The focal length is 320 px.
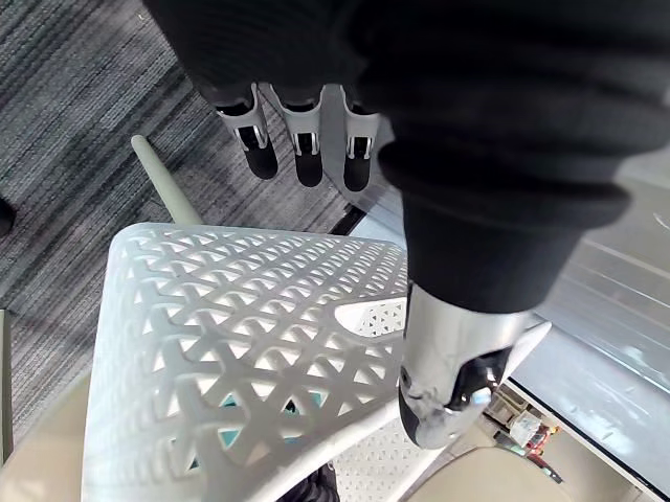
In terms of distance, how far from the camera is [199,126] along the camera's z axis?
52.8 centimetres

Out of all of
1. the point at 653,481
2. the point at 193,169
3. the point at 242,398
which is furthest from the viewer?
the point at 193,169

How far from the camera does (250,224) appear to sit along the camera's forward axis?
682mm

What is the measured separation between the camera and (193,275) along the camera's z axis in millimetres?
137

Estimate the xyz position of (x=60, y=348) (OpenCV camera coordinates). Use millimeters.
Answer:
(-509, 160, 567)

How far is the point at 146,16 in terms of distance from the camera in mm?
433

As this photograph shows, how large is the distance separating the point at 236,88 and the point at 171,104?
529mm

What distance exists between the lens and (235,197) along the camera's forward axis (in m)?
0.626

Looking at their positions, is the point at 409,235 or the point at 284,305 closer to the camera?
the point at 409,235

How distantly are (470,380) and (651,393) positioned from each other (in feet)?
1.771

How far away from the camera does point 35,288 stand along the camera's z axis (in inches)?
19.83

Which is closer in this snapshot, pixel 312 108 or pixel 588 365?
pixel 312 108

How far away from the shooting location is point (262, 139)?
152mm

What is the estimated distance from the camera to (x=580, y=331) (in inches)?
16.08

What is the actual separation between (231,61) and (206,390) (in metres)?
0.082

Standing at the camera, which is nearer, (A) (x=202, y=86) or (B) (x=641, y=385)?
(A) (x=202, y=86)

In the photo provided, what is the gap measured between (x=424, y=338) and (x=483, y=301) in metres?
0.015

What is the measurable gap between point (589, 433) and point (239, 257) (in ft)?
1.740

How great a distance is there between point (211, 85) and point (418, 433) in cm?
9.6

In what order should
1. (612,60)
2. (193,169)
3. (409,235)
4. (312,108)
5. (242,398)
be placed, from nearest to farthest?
1. (612,60)
2. (409,235)
3. (242,398)
4. (312,108)
5. (193,169)

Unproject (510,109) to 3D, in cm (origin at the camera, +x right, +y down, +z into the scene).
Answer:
(1.8, -1.7, 3.4)

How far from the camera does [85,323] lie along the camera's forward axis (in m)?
0.572

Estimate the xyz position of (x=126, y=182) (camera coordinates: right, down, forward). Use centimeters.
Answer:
(-34.9, -12.5, 51.0)
